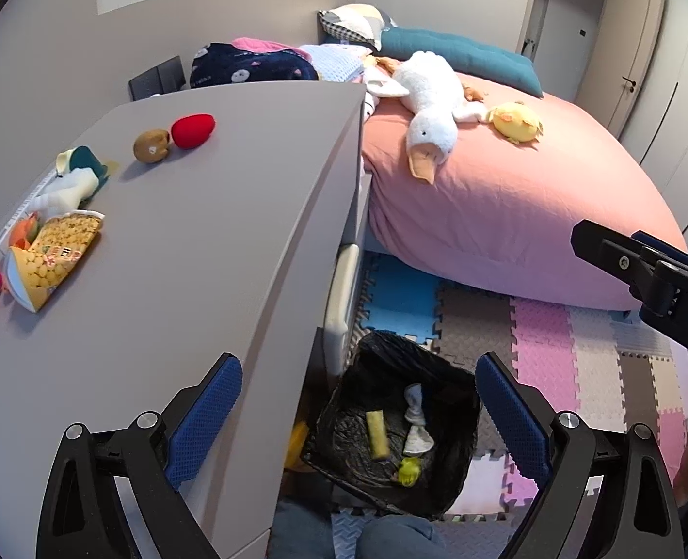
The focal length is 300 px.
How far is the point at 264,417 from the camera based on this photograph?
0.536ft

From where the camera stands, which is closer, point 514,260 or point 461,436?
point 461,436

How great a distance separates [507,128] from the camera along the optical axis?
2.784 ft

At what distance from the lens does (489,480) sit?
643 mm

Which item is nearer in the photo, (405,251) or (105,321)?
(105,321)

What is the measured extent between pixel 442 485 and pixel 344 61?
4.303 ft

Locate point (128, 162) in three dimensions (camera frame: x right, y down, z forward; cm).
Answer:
(-23.0, -12.3, 23.7)

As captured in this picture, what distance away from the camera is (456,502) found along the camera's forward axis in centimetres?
61.5

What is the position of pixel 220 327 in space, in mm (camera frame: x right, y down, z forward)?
(-60, 23, 136)

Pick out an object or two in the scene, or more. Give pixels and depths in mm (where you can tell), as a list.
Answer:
- crumpled white scrap (417,426): 731 mm
- black-lined bin (392,438): 725 mm
- bed (514,205): 724 mm
- red plush (191,130): 226 mm
- yellow snack bag (51,259)
- tabletop (189,244): 167 mm

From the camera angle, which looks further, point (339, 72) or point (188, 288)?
point (339, 72)

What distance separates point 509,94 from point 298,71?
1374 millimetres

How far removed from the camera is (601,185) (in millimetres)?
771

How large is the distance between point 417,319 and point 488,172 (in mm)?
530

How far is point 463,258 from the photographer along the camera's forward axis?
0.90 m

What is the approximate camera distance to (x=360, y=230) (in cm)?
66.8

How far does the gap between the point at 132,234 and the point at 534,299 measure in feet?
4.05

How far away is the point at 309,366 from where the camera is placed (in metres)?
0.65
